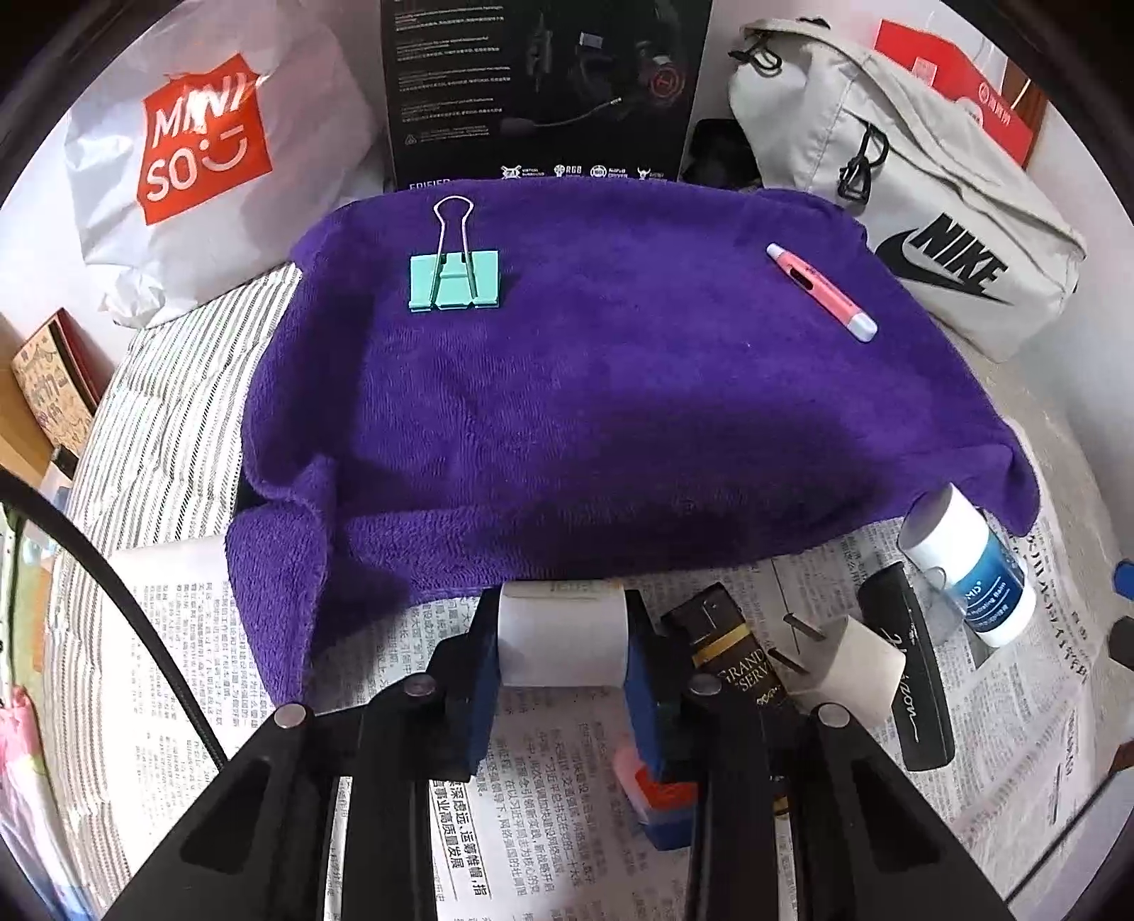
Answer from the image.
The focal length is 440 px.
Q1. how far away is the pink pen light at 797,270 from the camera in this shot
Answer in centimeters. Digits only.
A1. 21.1

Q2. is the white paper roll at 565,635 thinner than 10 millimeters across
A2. No

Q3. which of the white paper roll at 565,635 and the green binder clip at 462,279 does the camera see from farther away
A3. green binder clip

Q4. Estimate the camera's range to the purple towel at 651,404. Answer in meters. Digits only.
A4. 0.161

